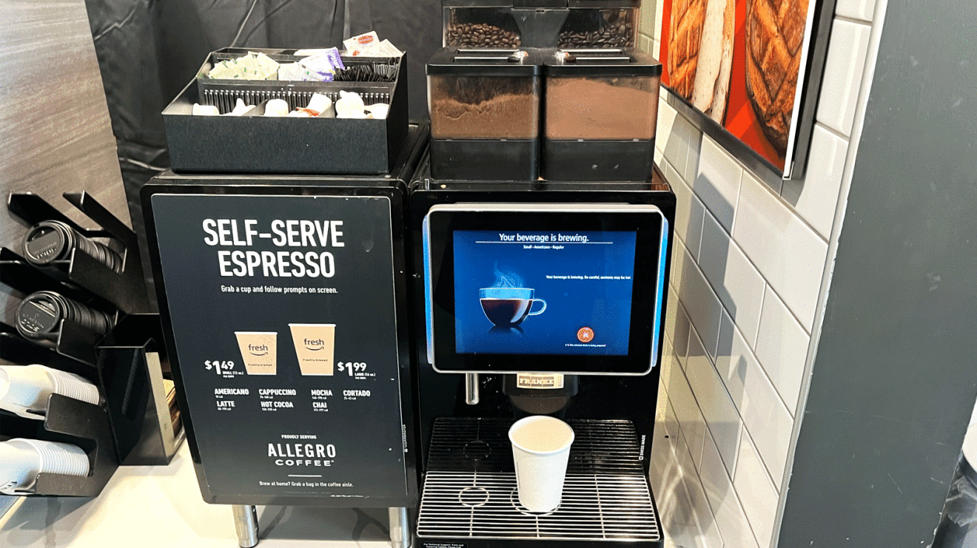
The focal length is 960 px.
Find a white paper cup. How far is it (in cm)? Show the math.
Position in the image: (540, 460)
Opposite edges: (539, 511), (541, 415)
Size in the image = √((541 − 539)² + (511 − 415)²) = 96 px
Actual size ≈ 12.1 cm
Depth = focal length × actual size ÷ size in the image = 960 × 12.1 ÷ 96 = 121.0 cm
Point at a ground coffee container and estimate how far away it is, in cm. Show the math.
Position in the image: (600, 115)
Opposite edges: (589, 180), (610, 49)
Size in the image = √((610 − 589)² + (180 − 49)²) = 133 px
Actual size ≈ 16.4 cm
Depth = focal length × actual size ÷ size in the image = 960 × 16.4 ÷ 133 = 118.4 cm
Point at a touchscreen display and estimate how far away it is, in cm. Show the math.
Position in the image: (543, 291)
Opposite edges: (455, 293), (631, 291)
Size in the image = √((631 − 455)² + (293 − 291)²) = 176 px
Actual size ≈ 21.9 cm
Depth = focal length × actual size ÷ size in the image = 960 × 21.9 ÷ 176 = 119.5 cm
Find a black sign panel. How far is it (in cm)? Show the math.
Position in the image: (286, 346)
Opposite edges: (247, 197), (329, 504)
Size in the image = √((329 − 247)² + (504 − 197)²) = 318 px
Actual size ≈ 42.8 cm
Depth = focal length × actual size ÷ size in the image = 960 × 42.8 ÷ 318 = 129.2 cm
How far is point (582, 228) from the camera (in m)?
1.165
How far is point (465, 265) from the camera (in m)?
1.190
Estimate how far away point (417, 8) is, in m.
1.703
